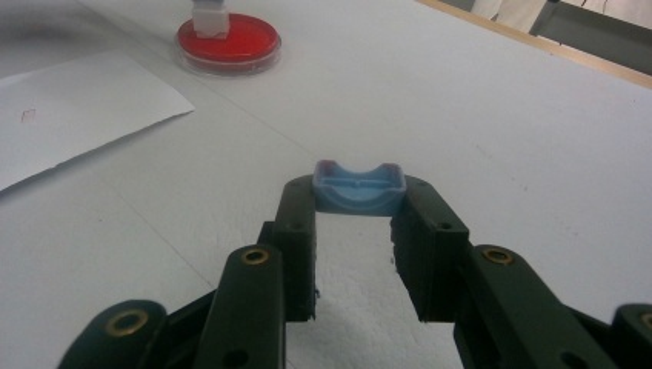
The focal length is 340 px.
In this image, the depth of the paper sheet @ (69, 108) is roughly 7.8 in.
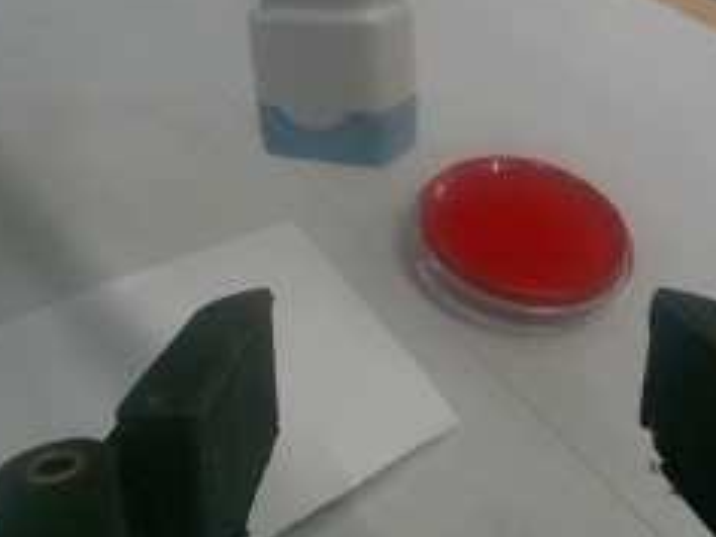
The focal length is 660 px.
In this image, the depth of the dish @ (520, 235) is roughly 9.0 in.
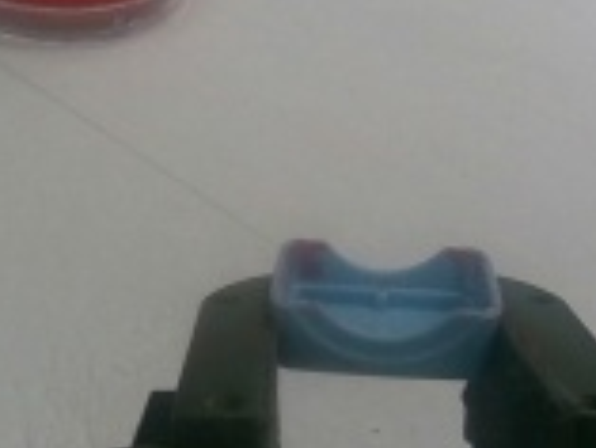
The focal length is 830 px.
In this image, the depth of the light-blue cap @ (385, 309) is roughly 3.2 in.
